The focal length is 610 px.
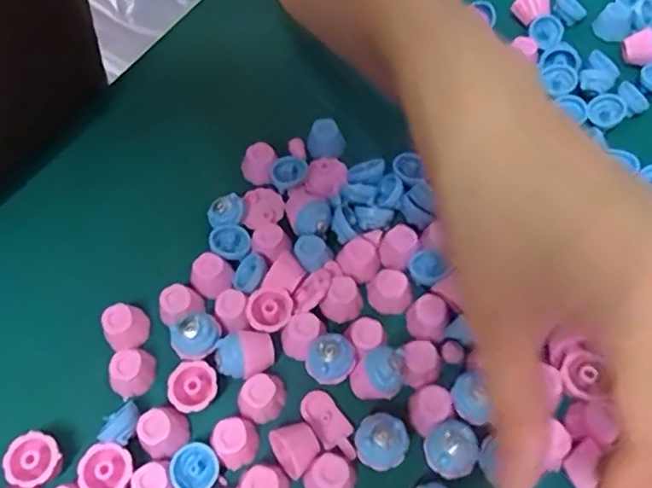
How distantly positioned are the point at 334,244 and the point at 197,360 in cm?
8.3

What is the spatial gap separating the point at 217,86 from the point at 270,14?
0.052 m

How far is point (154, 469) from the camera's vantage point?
0.238m

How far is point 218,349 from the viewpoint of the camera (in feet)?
0.840

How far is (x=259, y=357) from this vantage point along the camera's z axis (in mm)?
258

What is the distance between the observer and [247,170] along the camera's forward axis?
0.311m

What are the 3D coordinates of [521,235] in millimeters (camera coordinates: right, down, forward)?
(54, -2, 167)

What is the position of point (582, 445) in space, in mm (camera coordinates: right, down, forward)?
(98, 77, 232)

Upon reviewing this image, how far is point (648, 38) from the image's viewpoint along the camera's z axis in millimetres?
323

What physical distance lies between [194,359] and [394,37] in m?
0.152

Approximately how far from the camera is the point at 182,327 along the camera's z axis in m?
0.256

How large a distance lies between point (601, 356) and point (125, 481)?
7.05 inches

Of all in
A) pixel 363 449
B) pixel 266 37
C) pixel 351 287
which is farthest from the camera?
pixel 266 37

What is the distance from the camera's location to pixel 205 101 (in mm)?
366

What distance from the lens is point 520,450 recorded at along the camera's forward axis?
0.608 ft

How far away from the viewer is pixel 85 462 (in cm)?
24.1

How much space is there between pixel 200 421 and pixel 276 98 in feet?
0.627

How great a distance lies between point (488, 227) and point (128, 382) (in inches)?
6.64

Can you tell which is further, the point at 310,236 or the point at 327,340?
the point at 310,236

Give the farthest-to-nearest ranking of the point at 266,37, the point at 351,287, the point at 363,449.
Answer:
1. the point at 266,37
2. the point at 351,287
3. the point at 363,449

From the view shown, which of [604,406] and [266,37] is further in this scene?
[266,37]

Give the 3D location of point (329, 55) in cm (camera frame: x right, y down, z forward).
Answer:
(0.2, -10.5, 34.0)

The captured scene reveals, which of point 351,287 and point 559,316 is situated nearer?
point 559,316
